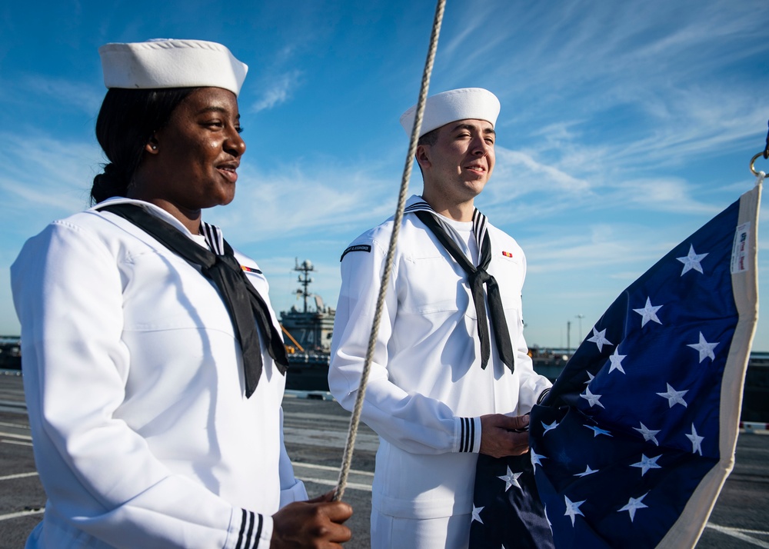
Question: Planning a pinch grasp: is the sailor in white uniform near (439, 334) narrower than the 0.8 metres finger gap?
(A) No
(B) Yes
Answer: B

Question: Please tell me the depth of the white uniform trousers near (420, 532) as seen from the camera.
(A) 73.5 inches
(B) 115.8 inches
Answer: A

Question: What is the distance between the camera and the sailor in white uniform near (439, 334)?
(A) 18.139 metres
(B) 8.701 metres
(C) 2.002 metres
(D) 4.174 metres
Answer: C

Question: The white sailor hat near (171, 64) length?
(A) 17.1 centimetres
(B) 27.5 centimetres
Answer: B

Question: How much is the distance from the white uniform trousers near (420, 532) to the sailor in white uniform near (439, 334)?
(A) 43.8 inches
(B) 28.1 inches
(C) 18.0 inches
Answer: C

